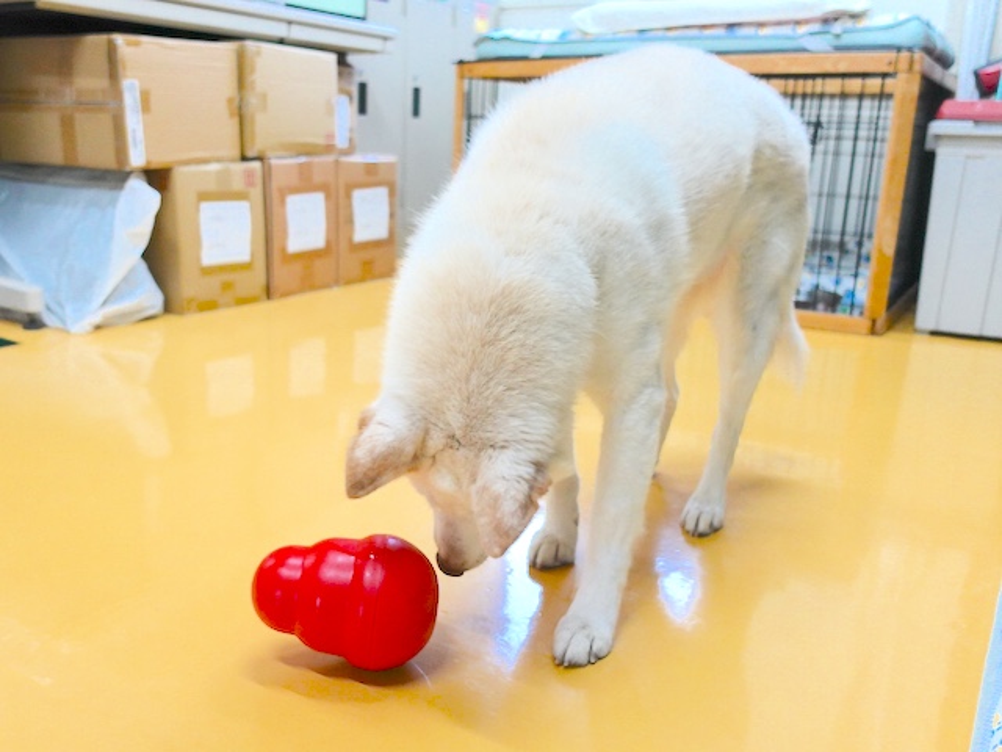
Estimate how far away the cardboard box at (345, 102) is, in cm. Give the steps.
Opposite edges: (347, 64), (346, 154)
Physical size ≈ 39.1 cm
Size in the image = √((347 - 346)² + (154 - 64)²) = 90 px
Focal length ≈ 870 px
Depth = focal length · physical size / size in the image = 870 · 39.1 / 90 = 378.0 cm
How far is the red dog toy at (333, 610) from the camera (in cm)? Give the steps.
Opposite edges: (251, 602), (439, 602)
Physical size ≈ 24.4 cm
Size in the image = 439 - 251 = 188 px
Depth = focal length · physical size / size in the image = 870 · 24.4 / 188 = 112.9 cm
